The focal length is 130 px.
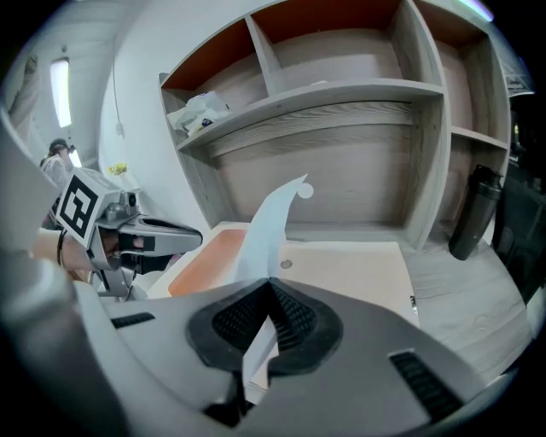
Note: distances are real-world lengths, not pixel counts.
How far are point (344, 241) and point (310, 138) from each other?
0.920 feet

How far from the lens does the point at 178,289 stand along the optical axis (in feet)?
0.799

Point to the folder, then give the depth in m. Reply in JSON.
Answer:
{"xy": [341, 268], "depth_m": 0.249}

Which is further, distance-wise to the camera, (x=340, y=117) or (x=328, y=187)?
(x=328, y=187)

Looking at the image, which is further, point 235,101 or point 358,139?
point 235,101

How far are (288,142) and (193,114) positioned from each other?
0.864 ft

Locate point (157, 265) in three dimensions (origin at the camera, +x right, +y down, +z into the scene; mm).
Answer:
(-168, 73, 146)

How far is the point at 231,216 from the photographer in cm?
52.2

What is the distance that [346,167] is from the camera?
29.9 cm

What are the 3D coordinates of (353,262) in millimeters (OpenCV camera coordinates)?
(182, 102, 250)

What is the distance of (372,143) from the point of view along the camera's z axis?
24.2cm

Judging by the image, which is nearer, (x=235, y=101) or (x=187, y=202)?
(x=235, y=101)

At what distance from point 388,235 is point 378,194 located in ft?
0.386

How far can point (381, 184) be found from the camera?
282 millimetres

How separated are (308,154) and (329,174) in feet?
0.264

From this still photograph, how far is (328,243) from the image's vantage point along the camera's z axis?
1.047 ft

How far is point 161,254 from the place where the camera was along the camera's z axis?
0.124 meters

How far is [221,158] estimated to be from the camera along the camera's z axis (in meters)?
0.416

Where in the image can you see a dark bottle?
(473, 213)
